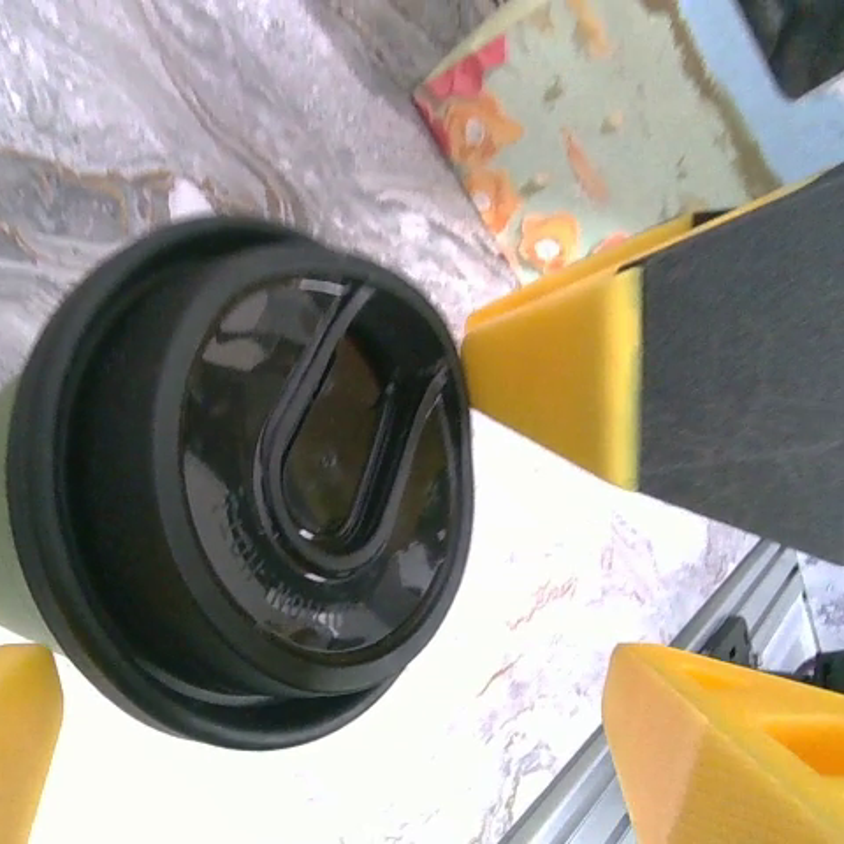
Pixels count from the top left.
Estimate the straight-line distance from the gripper tips to the black lid. Measure in mm. Return JSON.
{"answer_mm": 28}

